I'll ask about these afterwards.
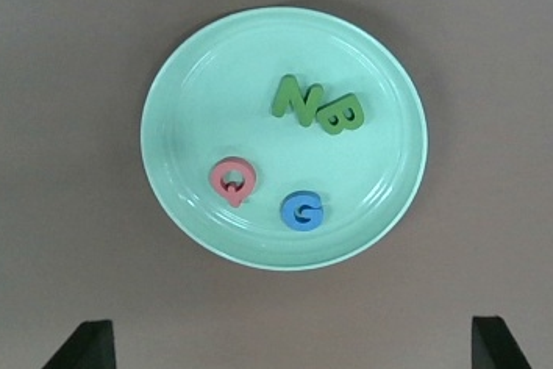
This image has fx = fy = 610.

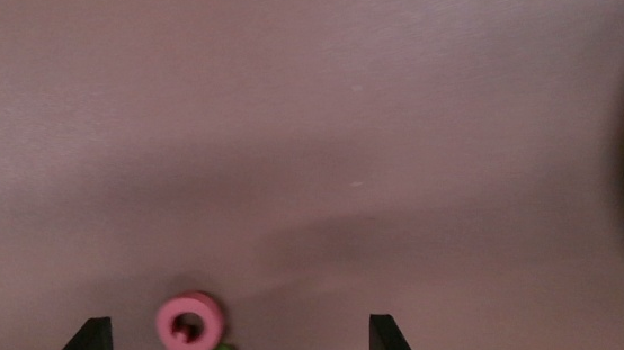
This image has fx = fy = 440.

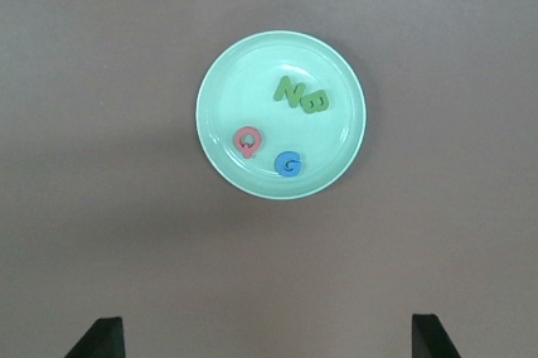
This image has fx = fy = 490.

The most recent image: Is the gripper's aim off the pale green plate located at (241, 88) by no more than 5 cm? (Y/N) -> N
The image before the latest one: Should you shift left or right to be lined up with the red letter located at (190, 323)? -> From what I can see, left.
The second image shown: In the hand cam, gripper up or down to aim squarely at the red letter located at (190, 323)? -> Camera frame says down.
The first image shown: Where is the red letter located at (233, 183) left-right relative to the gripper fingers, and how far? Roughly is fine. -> That's 6 cm to the left.
